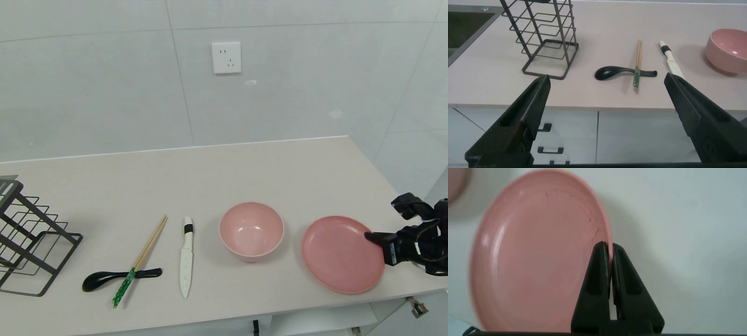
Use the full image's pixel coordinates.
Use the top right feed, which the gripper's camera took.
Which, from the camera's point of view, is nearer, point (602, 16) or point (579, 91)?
point (579, 91)

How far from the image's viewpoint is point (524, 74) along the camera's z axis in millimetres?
379

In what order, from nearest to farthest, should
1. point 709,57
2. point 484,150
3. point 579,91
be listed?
point 484,150 → point 579,91 → point 709,57

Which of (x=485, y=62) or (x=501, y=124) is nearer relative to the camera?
(x=501, y=124)

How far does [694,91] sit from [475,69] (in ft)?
1.544

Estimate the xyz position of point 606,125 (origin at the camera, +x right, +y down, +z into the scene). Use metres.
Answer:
(0.027, 0.108, 0.420)

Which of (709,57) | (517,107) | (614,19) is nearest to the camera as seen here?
(517,107)

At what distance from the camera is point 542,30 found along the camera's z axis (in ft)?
1.683

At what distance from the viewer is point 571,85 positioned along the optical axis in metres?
0.367

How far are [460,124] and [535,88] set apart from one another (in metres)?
0.446

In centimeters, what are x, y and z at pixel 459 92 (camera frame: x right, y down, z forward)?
(-31.0, 1.5, 34.2)

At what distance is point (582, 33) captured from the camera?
51.7cm

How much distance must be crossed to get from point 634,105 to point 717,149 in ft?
0.870

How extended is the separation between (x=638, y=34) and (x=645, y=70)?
0.190m

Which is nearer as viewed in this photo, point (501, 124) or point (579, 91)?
point (501, 124)

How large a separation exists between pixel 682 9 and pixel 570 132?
0.688 meters

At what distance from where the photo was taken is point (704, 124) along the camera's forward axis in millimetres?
82

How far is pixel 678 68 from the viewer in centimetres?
41.1

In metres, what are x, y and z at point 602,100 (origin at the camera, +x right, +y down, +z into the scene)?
(0.012, 0.033, 0.343)

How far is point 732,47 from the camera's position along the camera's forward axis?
0.438 metres

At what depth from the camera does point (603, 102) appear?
34.1 cm

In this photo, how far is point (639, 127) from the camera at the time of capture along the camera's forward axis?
44.2cm

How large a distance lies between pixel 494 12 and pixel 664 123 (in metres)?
0.742
